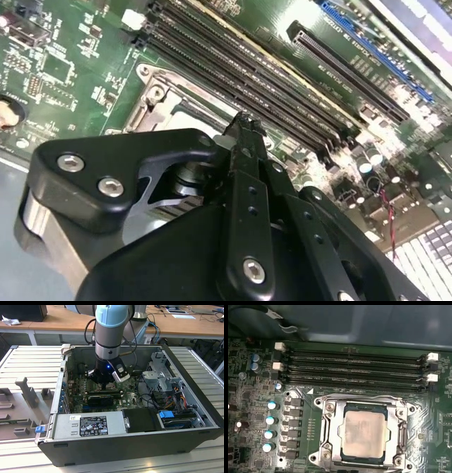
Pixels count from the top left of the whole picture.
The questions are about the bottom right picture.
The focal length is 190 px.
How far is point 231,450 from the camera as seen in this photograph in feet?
0.592

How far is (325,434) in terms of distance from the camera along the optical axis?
185mm

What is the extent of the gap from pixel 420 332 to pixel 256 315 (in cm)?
14.3

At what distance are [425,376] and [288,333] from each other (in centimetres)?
13.9

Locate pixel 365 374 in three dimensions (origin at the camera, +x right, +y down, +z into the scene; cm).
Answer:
(2.5, -1.5, 19.9)

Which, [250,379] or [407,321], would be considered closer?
[407,321]

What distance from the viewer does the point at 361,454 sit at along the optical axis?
17.9 cm

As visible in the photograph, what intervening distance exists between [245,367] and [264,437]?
7.5 centimetres

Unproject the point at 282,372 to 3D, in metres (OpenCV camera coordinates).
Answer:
(-0.056, -0.016, 0.189)

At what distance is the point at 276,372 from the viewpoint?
183 mm

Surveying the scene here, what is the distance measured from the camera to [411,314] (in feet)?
0.499

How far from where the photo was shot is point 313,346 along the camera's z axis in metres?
0.205

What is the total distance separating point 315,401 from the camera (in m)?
0.194

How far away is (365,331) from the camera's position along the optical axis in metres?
0.183

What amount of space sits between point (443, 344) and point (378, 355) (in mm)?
64

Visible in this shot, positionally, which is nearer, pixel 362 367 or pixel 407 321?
pixel 407 321
